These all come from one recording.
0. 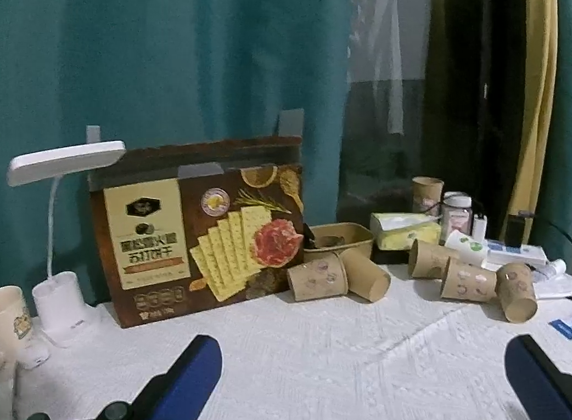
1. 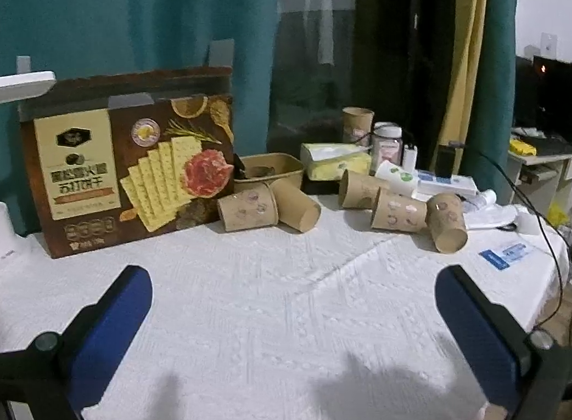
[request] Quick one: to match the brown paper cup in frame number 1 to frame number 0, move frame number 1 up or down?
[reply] down
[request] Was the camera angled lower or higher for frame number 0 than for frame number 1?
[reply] higher
